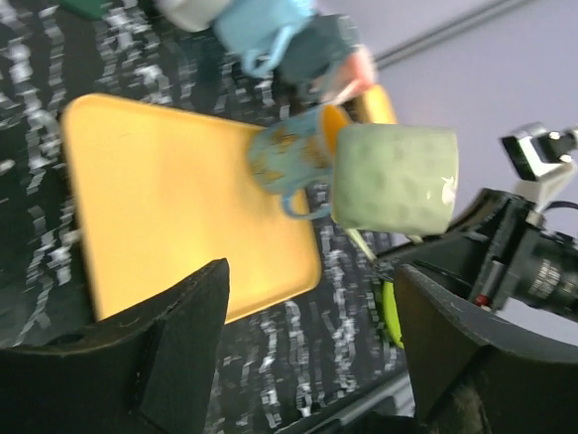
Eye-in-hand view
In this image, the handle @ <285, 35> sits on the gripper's left.
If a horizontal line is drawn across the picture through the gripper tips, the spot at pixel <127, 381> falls below it.
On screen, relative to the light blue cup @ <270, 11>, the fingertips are lower.
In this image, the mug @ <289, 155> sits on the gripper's left.
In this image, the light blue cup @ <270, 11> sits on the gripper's left.
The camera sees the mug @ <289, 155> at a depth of 440 millimetres.
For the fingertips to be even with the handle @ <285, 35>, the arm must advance 402 millimetres.
